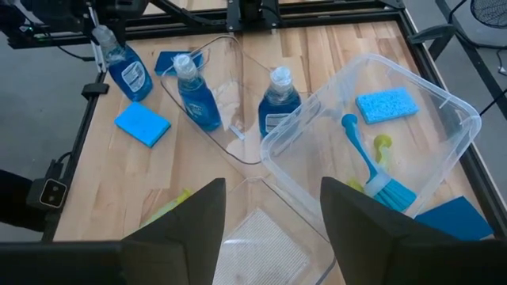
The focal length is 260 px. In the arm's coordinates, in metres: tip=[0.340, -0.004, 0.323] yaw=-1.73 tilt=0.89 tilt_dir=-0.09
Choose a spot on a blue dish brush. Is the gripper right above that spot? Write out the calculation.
Blue dish brush: at (384, 188)
Where the gripper would land: (274, 266)
Gap right in the image ~ 0.124 m
Gap up in the image ~ 0.063 m
Image right, in the arm's axes = (cos(yaw), sin(yaw)) = (cos(-1.73), sin(-1.73)) = (-0.159, -0.987)
Image up, in the arm's axes = (-sin(yaw), cos(yaw)) = (0.987, -0.159)
Move = gap right * image right + gap up * image up = 0.124 * (-0.159, -0.987) + 0.063 * (0.987, -0.159) = (0.042, -0.132) m
Target = tip + move = (0.340, -0.004) + (0.042, -0.132) = (0.382, -0.136) m
Length of the move = sqrt(0.042**2 + (-0.132)**2) = 0.139 m
Lined up (within 0.02 m)? 0.139 >= 0.02, so no
